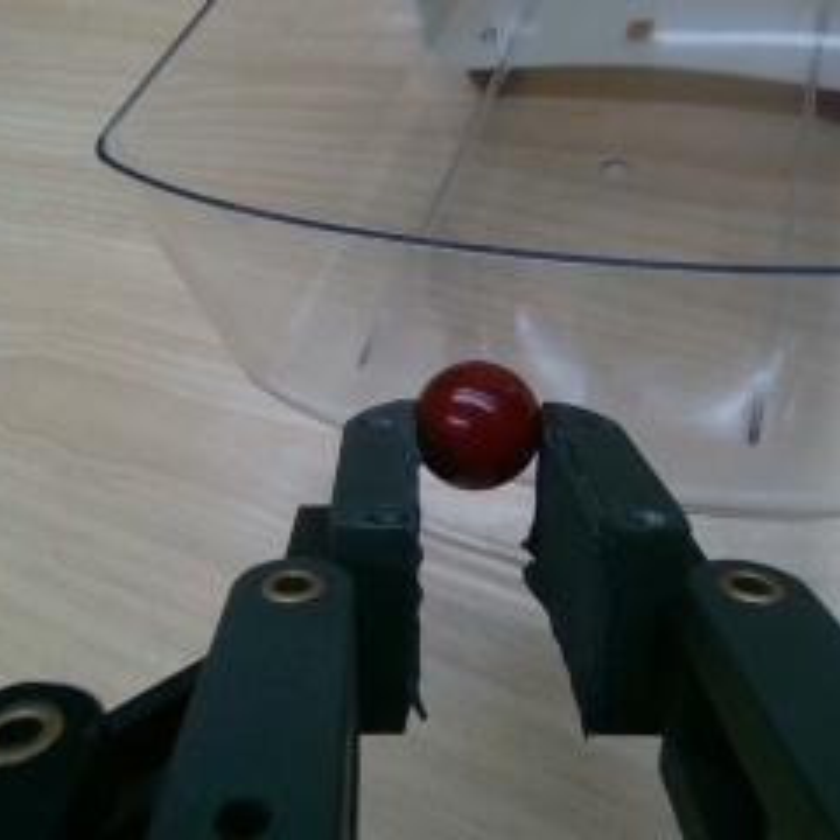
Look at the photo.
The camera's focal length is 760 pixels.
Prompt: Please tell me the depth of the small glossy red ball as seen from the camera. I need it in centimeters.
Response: Its depth is about 10.1 cm.

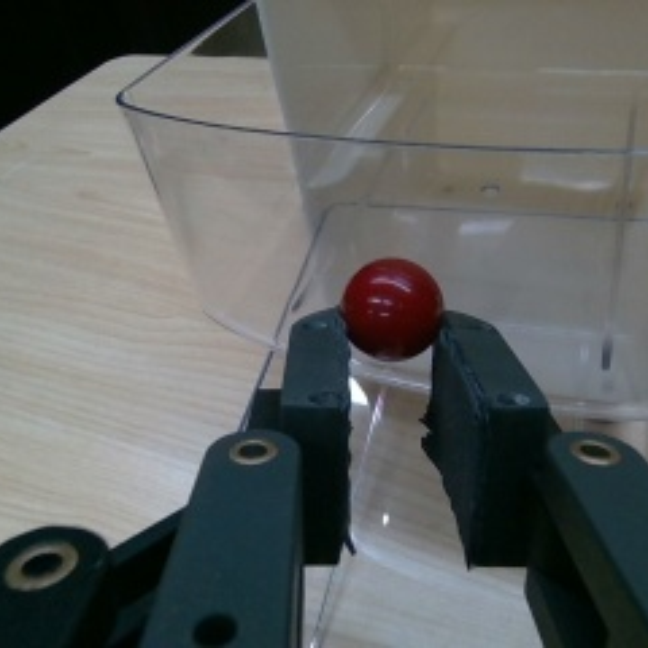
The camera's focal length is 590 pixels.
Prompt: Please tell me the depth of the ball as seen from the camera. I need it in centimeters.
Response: Its depth is about 10.3 cm.

